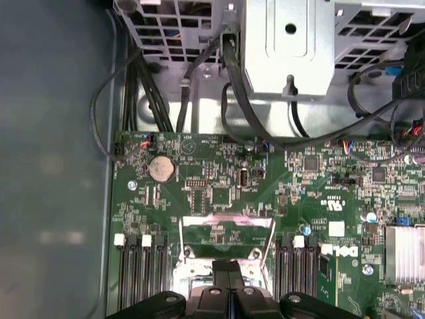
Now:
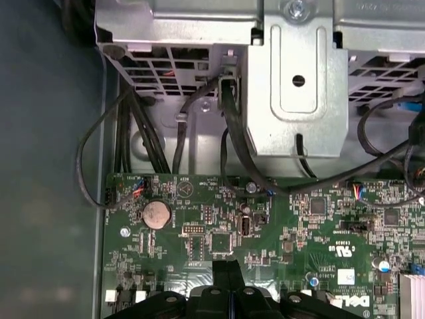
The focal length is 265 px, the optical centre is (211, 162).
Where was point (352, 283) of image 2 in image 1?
[342, 235]
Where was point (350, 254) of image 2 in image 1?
[340, 208]
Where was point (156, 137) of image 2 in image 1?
[161, 101]
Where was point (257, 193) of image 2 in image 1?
[254, 151]
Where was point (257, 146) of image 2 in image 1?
[254, 85]
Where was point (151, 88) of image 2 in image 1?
[157, 52]
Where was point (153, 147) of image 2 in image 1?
[158, 109]
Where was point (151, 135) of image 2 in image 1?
[157, 98]
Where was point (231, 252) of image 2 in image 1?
[230, 205]
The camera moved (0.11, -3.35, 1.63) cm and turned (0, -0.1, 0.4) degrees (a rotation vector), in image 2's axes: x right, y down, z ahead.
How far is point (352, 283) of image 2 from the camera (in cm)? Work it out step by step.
Match in image 1: (342, 235)
Lens distortion: small
Corrected for the turn = (342, 235) rotated by (0, 0.1, -0.4) degrees = (343, 234)
Parallax in y = 234 - 283 = -49 px
Pixels from centre = 234 - 162 = 72 px
Depth = (focal length * move down - pixels from centre * move ahead) / parallax = (265 * (-3.35) - 72 * 1.63) / (-49) = (-887.75 - 117.36) / (-49) = -1005.11 / (-49) = 20.5 cm
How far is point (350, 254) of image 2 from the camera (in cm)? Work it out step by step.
Match in image 1: (340, 208)
Lens distortion: small
Corrected for the turn = (340, 208) rotated by (0, 0.1, -0.4) degrees = (341, 207)
Parallax in y = 207 - 254 = -47 px
Pixels from centre = 207 - 162 = 45 px
Depth = (focal length * move down - pixels from centre * move ahead) / parallax = (265 * (-3.35) - 45 * 1.63) / (-47) = (-887.75 - 73.35) / (-47) = -961.1 / (-47) = 20.4 cm
